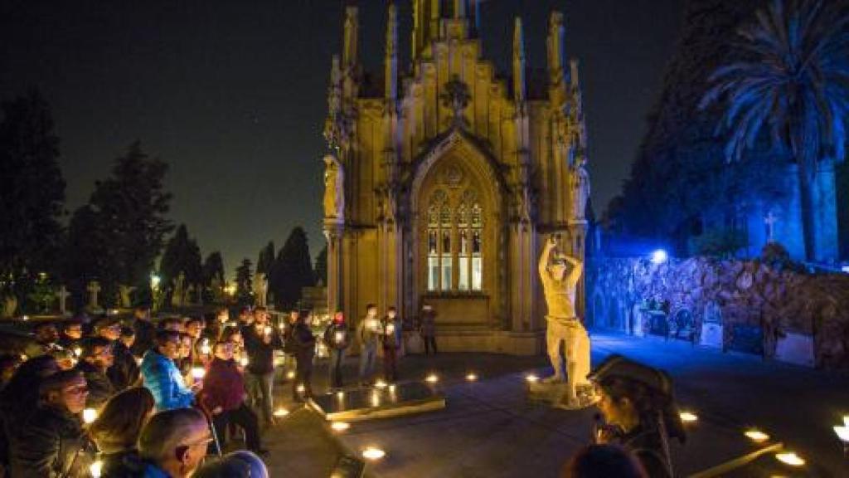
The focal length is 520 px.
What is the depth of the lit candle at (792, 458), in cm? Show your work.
Opposite edges: (775, 457), (805, 460)
Real size: about 39.6 cm
Size in pixels = sqrt((805 - 775)^2 + (460 - 457)^2) = 30 px
Distance = focal length * real size / size in pixels = 520 * 39.6 / 30 = 686.4 cm
